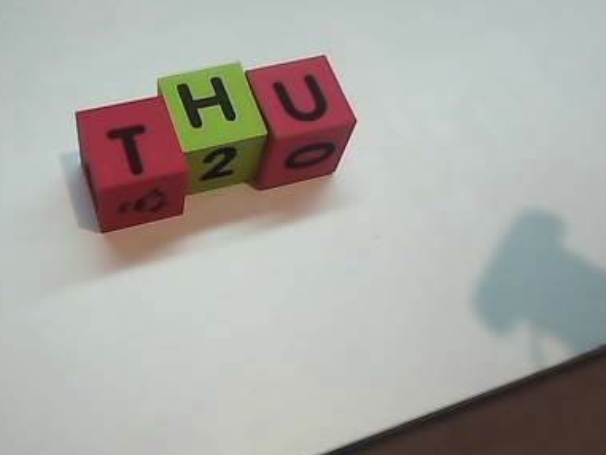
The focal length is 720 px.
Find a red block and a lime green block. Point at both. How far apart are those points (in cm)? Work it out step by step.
Red block: pixel (299, 97), depth ~ 41.0 cm
Lime green block: pixel (212, 105), depth ~ 40.4 cm
Gap in the image plane ~ 5.0 cm
Depth gap = 41.0 - 40.4 = 0.6 cm
Total distance = sqrt(gap in the image plane**2 + depth gap**2) = sqrt(5.0**2 + 0.6**2) = 5.0 cm
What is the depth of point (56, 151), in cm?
43.9
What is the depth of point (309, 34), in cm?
49.6
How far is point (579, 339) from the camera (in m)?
0.42
